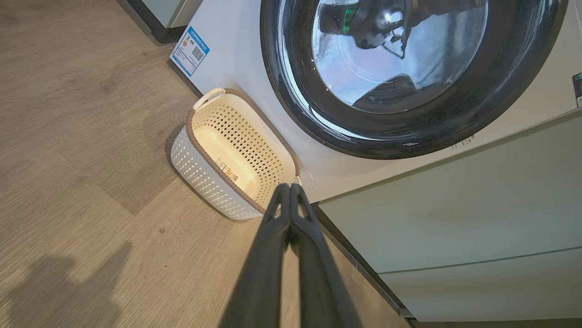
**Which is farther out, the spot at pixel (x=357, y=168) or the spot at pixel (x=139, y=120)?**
The spot at pixel (x=357, y=168)

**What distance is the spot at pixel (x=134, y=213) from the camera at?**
16.8 inches

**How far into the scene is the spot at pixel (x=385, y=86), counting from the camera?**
17.9 inches

